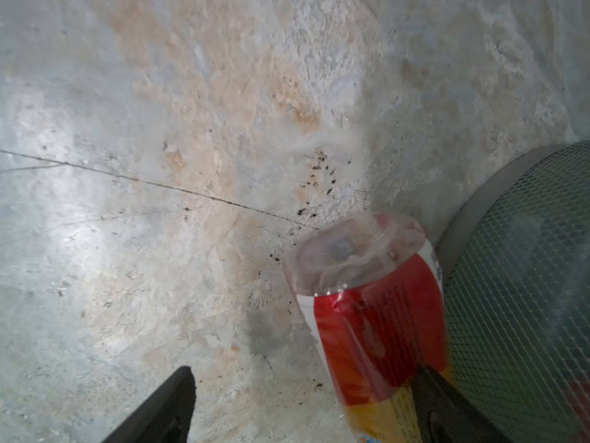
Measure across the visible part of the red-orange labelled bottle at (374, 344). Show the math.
Real size ≈ 4.7 cm
Edge pixels: (325, 366), (444, 315)
Size in the image = √((444 - 325)² + (366 - 315)²) = 129 px
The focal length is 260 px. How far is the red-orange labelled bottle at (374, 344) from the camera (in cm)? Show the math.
Distance from the camera = focal length × real size / size in the image = 260 × 4.7 / 129 = 9.5 cm
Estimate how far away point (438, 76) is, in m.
0.14
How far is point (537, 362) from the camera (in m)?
0.10
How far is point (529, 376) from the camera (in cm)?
10.4
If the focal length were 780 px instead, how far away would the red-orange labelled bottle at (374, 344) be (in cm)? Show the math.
Distance from the camera = focal length × real size / size in the image = 780 × 4.7 / 129 = 28.4 cm
